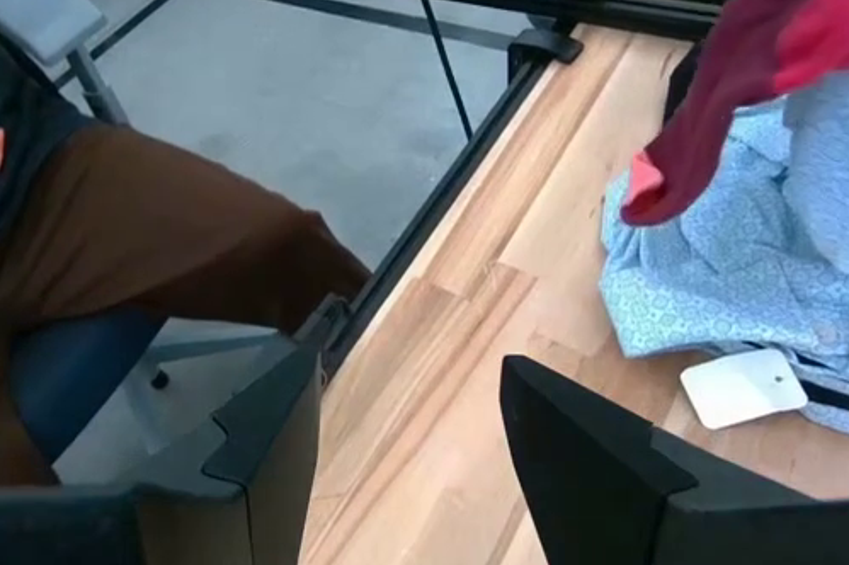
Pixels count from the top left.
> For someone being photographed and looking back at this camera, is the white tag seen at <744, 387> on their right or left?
left
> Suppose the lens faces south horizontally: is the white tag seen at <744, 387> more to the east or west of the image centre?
west
